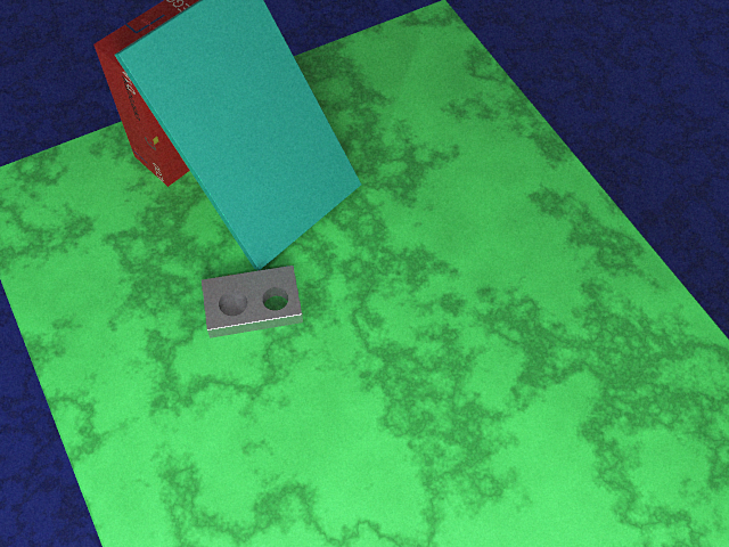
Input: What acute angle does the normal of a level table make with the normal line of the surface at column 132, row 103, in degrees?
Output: Roughly 90 deg.
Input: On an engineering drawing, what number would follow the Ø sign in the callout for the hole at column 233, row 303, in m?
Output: Roughly 0.024 meters.
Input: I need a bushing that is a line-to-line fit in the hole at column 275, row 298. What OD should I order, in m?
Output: Roughly 0.022 meters.
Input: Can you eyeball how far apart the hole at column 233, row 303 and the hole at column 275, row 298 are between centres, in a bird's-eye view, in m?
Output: Roughly 0.036 meters.
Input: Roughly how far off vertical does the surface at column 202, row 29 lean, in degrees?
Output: Roughly 40 deg.
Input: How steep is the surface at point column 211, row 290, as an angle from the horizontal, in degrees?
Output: Roughly 0 deg.
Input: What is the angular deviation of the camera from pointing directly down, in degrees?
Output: Roughly 29 deg.
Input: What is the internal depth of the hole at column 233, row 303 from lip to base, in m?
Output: Roughly 0.014 meters.
